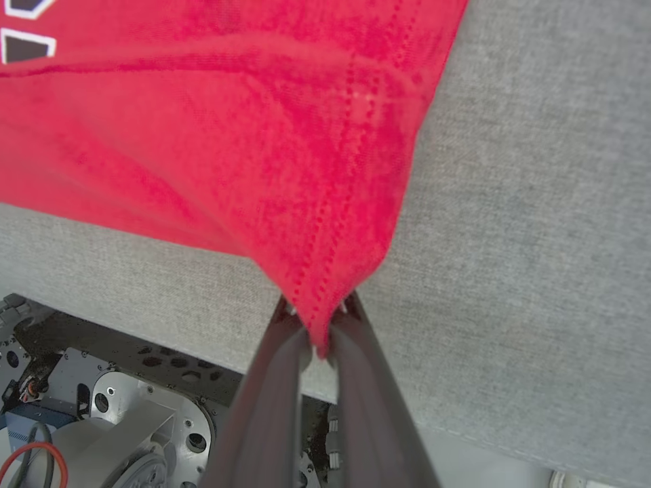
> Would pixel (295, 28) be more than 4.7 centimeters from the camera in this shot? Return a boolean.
True
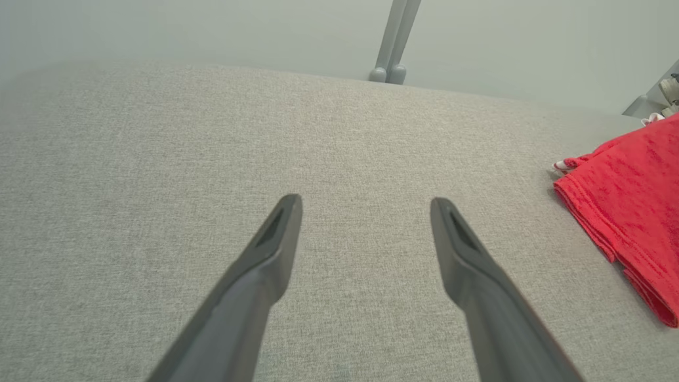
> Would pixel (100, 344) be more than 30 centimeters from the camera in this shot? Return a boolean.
False
